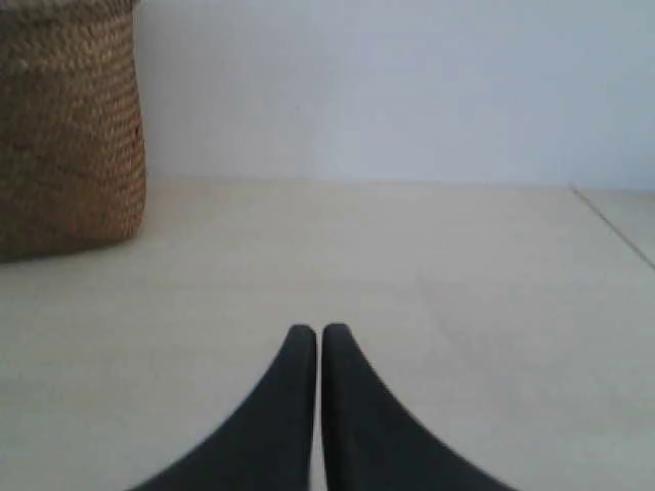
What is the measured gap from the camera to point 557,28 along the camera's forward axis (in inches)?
23.13

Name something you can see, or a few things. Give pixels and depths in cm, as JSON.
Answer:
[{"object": "wicker basket", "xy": [67, 127], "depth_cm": 44.2}]

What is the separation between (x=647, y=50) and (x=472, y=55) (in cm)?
20.7

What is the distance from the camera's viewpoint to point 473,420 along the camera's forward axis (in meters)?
0.349

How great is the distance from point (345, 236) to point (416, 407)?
23.8 cm

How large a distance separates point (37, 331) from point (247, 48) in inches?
14.71

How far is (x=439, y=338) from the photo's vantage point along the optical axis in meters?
0.422

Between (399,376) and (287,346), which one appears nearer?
(287,346)

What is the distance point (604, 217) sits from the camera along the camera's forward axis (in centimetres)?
62.4

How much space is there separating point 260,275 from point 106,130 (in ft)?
0.643

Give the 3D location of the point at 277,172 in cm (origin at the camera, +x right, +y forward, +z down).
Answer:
(-6.5, 68.1, -7.0)

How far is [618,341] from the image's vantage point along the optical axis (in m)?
0.427

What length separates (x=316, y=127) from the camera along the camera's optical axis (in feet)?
2.124

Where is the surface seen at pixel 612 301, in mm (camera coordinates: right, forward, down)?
(267, 475, 72)

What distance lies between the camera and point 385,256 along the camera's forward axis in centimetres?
52.9

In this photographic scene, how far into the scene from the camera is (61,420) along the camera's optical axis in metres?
0.338

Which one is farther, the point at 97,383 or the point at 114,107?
the point at 114,107
